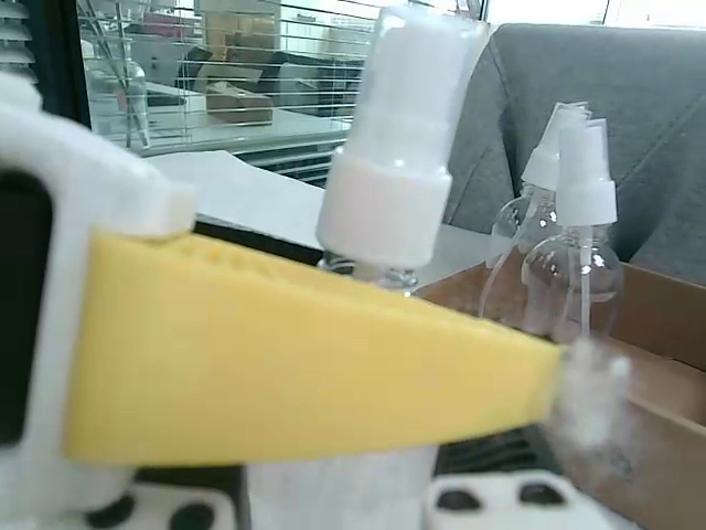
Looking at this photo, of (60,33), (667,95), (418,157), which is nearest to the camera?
(418,157)

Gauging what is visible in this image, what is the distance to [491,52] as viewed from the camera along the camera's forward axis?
414 mm

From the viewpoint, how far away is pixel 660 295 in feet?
1.00

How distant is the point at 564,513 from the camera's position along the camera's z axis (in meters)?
0.07

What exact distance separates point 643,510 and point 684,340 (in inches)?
5.71

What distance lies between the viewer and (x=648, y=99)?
346mm

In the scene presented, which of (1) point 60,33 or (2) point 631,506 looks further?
(1) point 60,33

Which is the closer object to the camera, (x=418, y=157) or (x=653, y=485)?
(x=418, y=157)

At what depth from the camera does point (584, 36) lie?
35.8 cm

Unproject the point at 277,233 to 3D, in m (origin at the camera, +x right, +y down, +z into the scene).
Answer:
(-0.084, -0.031, 0.487)

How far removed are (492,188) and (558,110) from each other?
0.705 ft

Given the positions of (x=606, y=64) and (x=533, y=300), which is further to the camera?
(x=606, y=64)

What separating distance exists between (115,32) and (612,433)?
76.8 cm

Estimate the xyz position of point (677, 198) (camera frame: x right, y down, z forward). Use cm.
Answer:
(24.3, -5.2, 38.5)

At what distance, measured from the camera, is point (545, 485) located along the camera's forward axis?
0.08 m

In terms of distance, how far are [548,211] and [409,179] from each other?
185 millimetres

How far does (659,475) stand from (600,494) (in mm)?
27

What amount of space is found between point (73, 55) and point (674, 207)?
669 millimetres

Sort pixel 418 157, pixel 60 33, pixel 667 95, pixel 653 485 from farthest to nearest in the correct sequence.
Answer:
pixel 60 33, pixel 667 95, pixel 653 485, pixel 418 157

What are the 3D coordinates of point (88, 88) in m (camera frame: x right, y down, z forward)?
(-0.370, -0.238, 0.673)

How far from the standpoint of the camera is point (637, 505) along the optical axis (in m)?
0.19

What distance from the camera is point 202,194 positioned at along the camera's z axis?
0.59m

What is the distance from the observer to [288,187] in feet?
2.12
